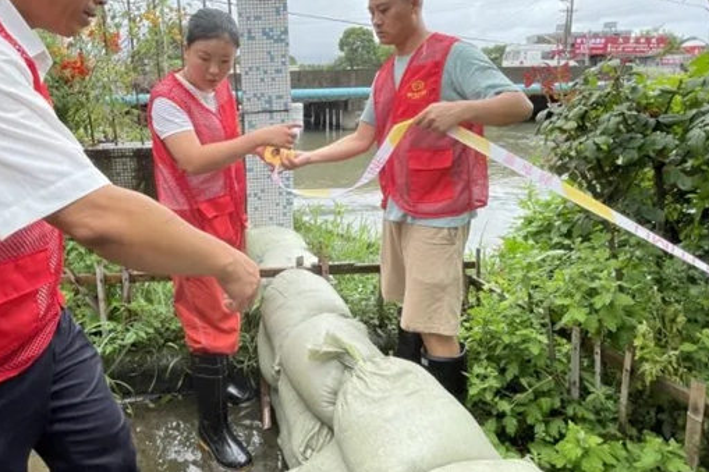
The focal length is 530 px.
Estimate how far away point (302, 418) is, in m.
1.983
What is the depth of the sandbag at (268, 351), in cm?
244.5
